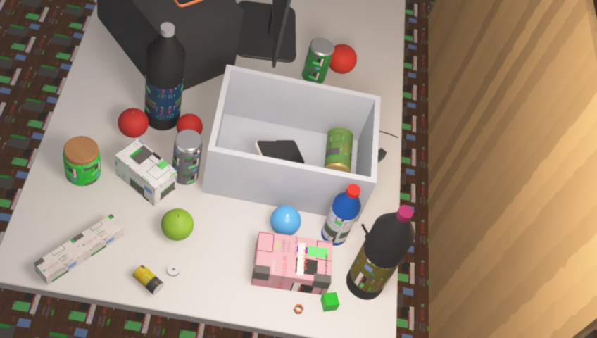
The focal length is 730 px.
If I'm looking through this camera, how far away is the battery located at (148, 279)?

1.55 metres

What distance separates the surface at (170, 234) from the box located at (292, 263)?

0.28 metres

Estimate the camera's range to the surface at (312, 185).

1.67 metres

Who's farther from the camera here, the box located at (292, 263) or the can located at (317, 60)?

the can

